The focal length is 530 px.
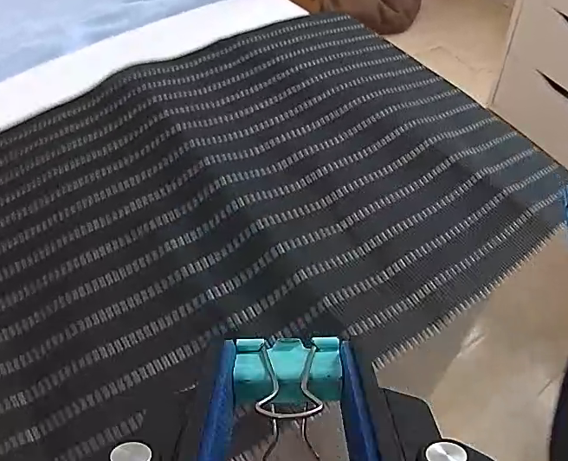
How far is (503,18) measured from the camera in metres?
1.505

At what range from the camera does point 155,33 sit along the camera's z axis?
449mm

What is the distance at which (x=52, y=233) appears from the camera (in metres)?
0.298

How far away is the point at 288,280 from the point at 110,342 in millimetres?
97

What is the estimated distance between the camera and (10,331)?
0.254 meters

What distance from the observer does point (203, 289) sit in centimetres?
27.4

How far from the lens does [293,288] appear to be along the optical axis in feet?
0.897

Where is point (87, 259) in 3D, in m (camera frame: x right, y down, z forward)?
(-0.111, 0.017, 0.286)

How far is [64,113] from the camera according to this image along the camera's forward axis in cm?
37.3

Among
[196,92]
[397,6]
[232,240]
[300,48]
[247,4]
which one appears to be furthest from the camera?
[397,6]

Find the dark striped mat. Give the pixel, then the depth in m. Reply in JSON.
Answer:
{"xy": [196, 194], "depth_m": 0.316}

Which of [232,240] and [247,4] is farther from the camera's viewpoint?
[247,4]

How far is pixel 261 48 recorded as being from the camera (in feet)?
1.395

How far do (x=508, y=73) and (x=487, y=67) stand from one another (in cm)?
25.0

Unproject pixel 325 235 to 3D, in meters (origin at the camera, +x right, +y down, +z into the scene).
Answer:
(0.023, 0.003, 0.297)

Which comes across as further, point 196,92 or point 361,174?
point 196,92

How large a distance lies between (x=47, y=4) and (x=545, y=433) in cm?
96.6
